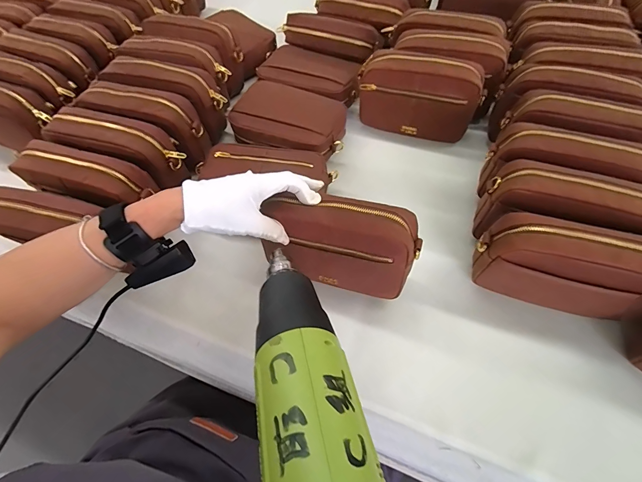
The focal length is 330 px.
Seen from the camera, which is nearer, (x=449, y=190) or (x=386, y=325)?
(x=386, y=325)

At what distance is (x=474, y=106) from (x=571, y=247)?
28.1cm

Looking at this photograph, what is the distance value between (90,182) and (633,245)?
2.025ft

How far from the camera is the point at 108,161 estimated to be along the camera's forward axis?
17.06 inches

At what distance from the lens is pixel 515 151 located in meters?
0.418

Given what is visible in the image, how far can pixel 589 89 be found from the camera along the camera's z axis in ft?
1.469

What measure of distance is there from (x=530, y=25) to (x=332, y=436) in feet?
2.295

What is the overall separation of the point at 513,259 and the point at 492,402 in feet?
0.551

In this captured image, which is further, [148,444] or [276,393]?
[148,444]

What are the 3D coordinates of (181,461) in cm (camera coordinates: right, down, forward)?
(-15.8, 24.9, 37.0)

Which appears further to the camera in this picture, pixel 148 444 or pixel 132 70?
pixel 132 70

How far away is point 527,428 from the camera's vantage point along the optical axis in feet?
1.188

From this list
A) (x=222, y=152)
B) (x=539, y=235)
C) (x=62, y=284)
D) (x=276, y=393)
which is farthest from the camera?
(x=222, y=152)

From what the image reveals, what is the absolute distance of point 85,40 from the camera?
1.986 ft

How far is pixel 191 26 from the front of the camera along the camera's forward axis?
1.952 feet

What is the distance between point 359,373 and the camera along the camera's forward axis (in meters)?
0.395

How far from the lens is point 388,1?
64.2cm

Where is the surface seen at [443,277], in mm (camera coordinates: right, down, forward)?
(170, 51, 453)

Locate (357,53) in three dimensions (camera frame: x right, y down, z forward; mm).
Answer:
(70, -359, 626)

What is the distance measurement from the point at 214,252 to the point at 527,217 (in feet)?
1.363

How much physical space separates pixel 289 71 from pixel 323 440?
61.8 cm

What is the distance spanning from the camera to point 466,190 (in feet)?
1.699

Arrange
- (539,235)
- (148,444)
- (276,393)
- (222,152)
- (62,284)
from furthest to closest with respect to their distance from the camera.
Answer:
(222,152)
(148,444)
(539,235)
(62,284)
(276,393)
